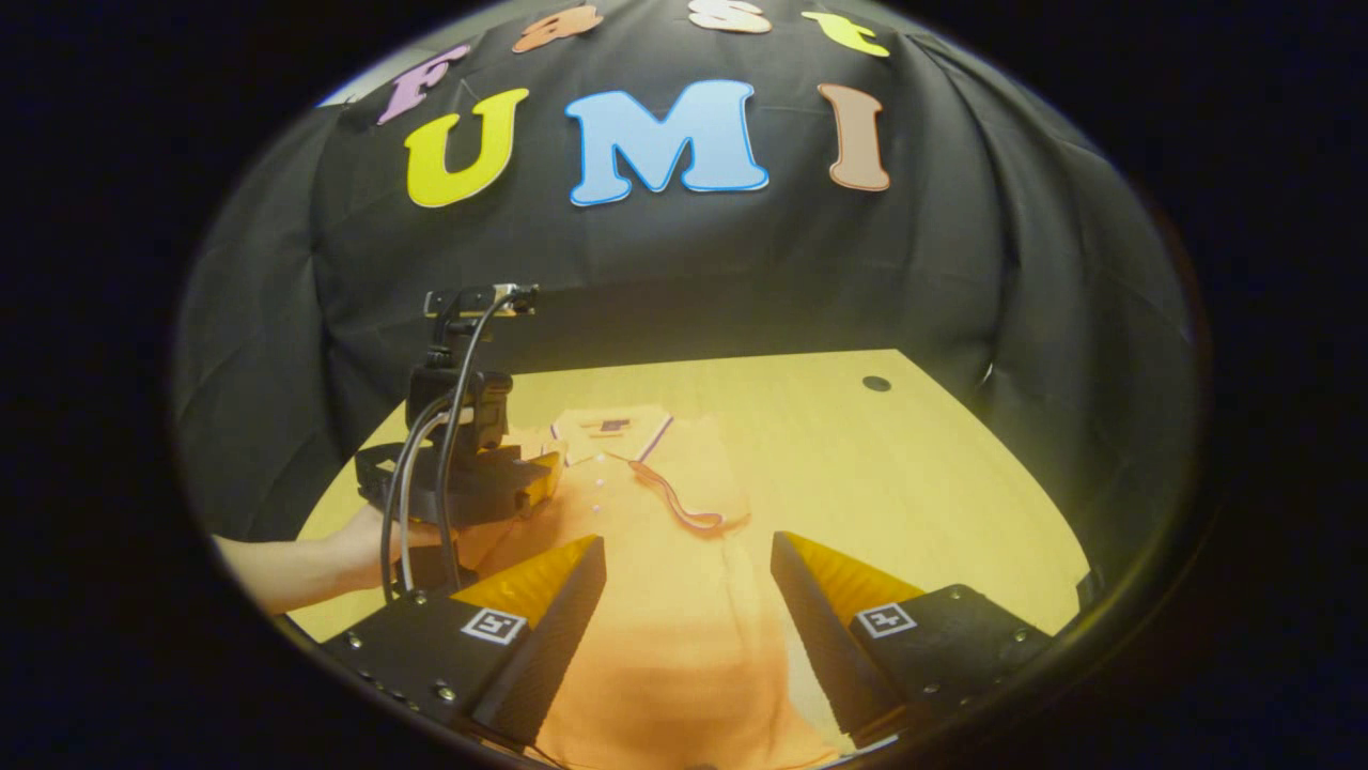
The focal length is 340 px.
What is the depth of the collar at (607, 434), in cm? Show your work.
Physical size: about 14.9 cm
Edges: (556, 438), (664, 431)
Size in the image = sqrt((664 - 556)^2 + (438 - 431)^2) = 108 px
Distance from the camera = focal length * physical size / size in the image = 340 * 14.9 / 108 = 46.9 cm
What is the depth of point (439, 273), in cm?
52.7
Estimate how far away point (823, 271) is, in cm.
57.2
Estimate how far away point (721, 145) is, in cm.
43.9
